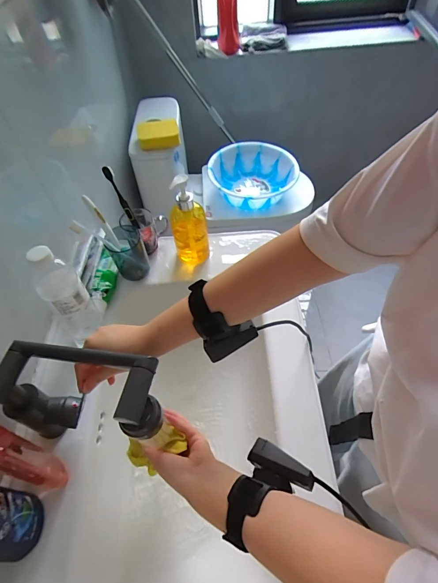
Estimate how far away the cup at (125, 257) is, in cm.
68.5
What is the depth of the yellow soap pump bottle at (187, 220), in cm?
68.3
